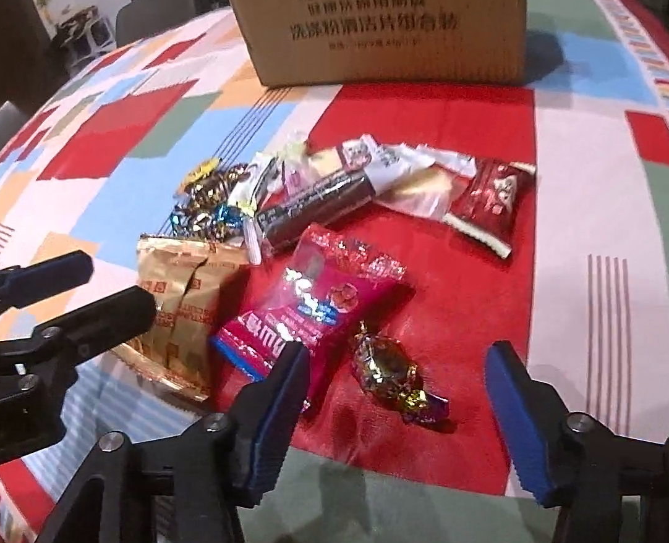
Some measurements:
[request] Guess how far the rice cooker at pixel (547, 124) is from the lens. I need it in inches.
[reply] The camera can't see the rice cooker from here.
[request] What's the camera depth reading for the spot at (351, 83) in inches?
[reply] Roughly 11.6 inches.
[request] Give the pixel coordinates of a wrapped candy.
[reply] (396, 372)
